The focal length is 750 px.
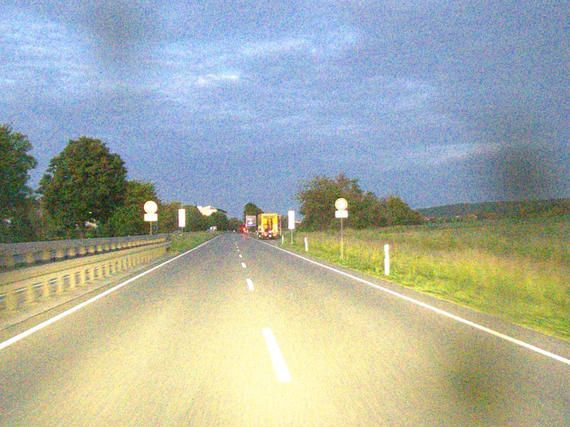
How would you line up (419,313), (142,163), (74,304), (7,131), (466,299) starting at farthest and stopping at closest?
(7,131) → (142,163) → (466,299) → (74,304) → (419,313)

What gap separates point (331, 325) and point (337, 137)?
2666 cm

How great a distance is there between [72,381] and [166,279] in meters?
15.3

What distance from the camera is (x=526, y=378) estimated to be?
7.83 metres

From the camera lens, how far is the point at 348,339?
10561mm

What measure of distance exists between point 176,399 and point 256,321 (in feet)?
19.6

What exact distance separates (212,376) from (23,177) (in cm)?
5987

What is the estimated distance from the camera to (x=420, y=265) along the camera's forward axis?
2801cm

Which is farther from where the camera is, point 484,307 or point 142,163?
point 142,163

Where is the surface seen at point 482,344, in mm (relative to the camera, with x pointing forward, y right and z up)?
(10198, 2688, -1703)

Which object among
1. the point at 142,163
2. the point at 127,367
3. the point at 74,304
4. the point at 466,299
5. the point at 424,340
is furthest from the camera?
the point at 142,163

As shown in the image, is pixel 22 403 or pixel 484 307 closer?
pixel 22 403

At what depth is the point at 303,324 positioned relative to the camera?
12.2 metres

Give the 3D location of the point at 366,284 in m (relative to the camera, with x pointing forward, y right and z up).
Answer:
(21.42, 2.33, -1.94)

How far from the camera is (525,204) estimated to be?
14661mm

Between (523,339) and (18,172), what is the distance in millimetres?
58716

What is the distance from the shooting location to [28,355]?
8899 millimetres

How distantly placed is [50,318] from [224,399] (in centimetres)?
684

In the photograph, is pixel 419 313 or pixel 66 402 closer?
pixel 66 402

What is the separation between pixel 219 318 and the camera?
13.1 m

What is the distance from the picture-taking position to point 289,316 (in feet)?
44.0

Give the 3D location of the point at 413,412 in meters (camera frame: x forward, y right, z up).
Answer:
(6.31, 1.09, -1.61)

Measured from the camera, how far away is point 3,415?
6047 mm
